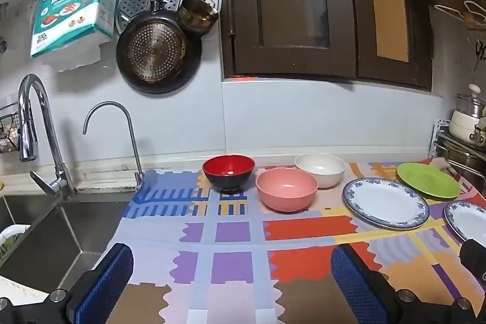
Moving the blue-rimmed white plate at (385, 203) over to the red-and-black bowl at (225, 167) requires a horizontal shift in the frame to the left.
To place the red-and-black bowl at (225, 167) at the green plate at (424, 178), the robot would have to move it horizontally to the right in the image.
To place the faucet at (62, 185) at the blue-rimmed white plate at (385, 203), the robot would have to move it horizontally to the right in the image.
